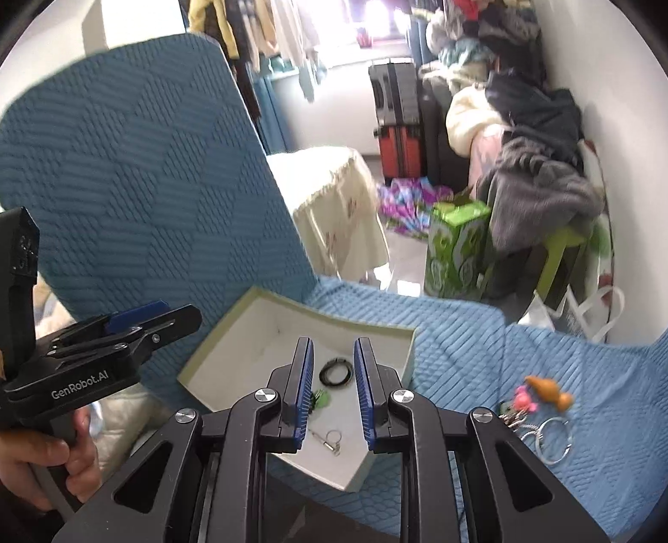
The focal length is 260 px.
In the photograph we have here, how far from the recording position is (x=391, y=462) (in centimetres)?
24.5

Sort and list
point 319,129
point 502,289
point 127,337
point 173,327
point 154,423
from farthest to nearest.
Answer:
point 319,129, point 502,289, point 154,423, point 173,327, point 127,337

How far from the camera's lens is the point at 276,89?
1.90 metres

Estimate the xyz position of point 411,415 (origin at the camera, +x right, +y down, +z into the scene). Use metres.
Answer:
(0.023, 0.042, 0.067)

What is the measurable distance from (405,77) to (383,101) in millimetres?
193

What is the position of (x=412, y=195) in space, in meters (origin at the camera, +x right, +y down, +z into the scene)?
(0.417, -0.408, 1.316)

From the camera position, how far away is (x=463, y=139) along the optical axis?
0.91 metres

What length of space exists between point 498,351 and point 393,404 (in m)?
0.34

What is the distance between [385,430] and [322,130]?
241.9 cm

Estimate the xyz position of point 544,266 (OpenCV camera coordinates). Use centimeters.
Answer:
(56.1, -1.7, 53.3)

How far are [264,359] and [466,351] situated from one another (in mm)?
311

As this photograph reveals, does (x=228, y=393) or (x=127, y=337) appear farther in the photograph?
(x=228, y=393)

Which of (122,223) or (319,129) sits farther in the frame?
(319,129)

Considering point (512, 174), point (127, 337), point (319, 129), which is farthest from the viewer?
point (319, 129)

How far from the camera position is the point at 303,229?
1.726 ft

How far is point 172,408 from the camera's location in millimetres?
257

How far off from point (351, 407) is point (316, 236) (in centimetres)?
36.3

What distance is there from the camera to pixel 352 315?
0.44 m

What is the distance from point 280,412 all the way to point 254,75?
1920mm

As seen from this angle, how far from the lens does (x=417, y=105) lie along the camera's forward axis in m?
1.17

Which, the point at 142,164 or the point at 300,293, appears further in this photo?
the point at 300,293

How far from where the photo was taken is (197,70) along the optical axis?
0.769 feet

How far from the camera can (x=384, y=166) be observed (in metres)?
1.52
